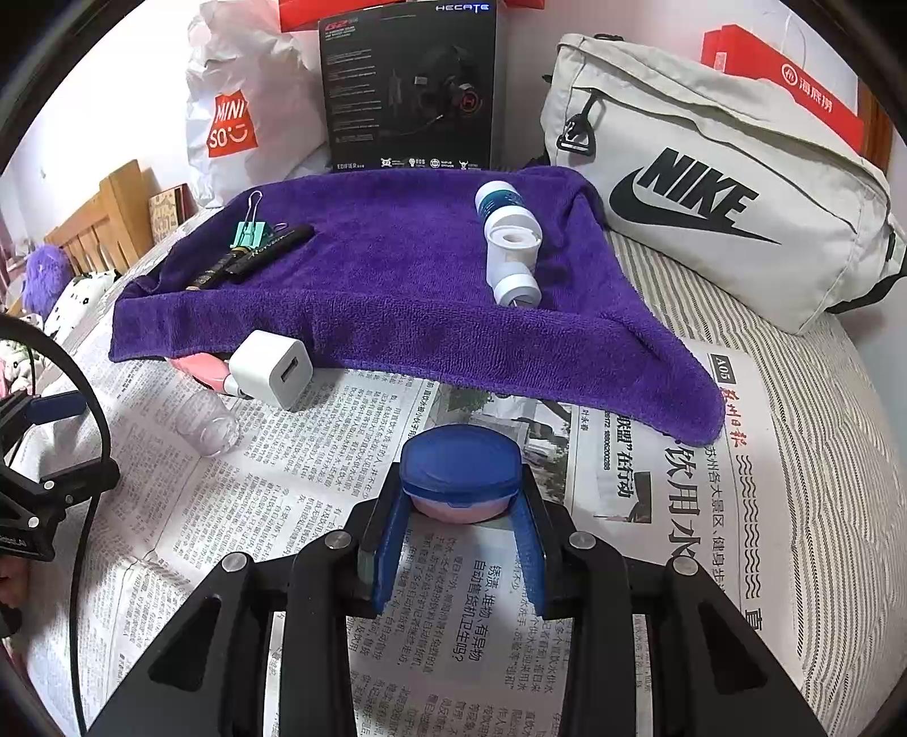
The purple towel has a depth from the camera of 5 inches.
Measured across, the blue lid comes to 1 inch.
